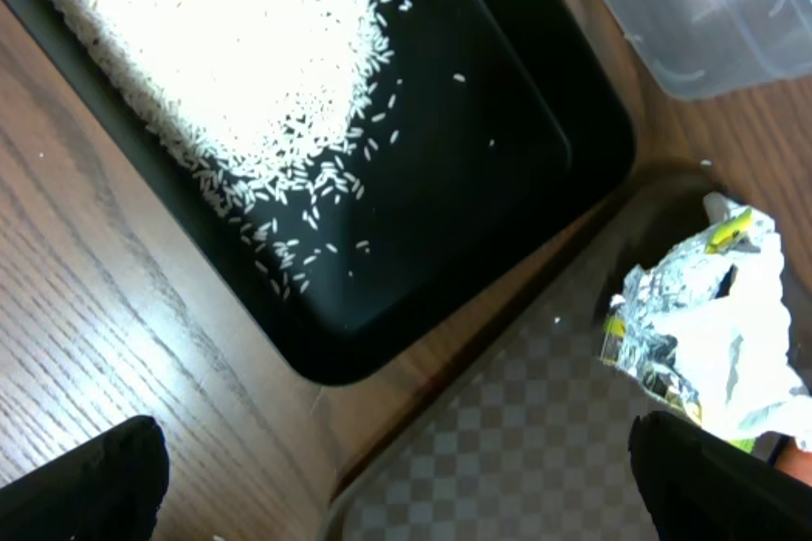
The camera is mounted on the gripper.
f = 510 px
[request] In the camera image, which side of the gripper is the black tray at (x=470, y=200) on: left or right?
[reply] right
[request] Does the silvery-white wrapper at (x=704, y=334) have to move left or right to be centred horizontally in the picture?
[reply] left
